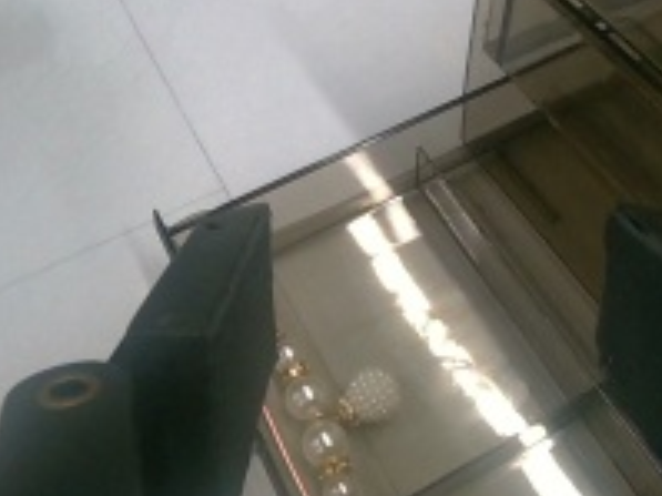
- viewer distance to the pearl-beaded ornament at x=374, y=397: 0.165 m
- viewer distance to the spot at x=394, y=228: 0.191 m
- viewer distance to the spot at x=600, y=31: 0.132 m
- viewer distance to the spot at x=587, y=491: 0.153 m
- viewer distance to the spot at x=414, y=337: 0.175 m
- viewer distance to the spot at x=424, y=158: 0.195 m
